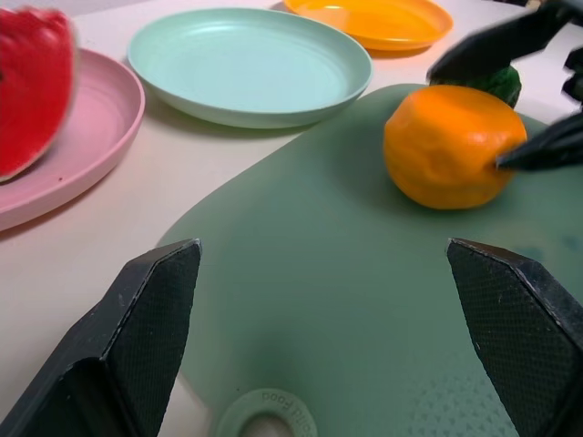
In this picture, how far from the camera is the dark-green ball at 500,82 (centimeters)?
23.3 cm from the camera.
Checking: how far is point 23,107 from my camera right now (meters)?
Looks like 0.183 m.
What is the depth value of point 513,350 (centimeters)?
Roughly 7.1 cm from the viewpoint.
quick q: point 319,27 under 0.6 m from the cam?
Yep.
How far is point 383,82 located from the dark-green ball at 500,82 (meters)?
Straight line: 0.119 m.
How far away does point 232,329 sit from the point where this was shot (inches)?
Its depth is about 6.0 in.
